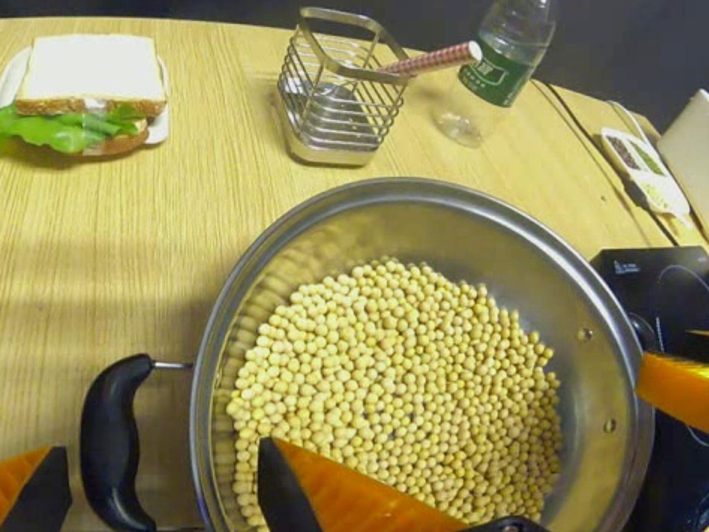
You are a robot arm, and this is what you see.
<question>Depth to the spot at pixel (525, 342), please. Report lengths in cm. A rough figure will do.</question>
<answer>Roughly 30 centimeters.</answer>
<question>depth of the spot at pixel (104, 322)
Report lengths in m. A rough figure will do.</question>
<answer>Roughly 0.21 meters.</answer>
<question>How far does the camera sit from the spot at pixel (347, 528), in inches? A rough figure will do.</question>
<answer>Roughly 4 inches.</answer>
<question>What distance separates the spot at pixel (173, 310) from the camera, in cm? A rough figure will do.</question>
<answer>Roughly 23 centimeters.</answer>
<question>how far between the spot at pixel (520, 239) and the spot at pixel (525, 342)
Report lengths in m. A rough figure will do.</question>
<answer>Roughly 0.08 meters.</answer>
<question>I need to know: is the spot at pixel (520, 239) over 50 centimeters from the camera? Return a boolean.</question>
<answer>False</answer>
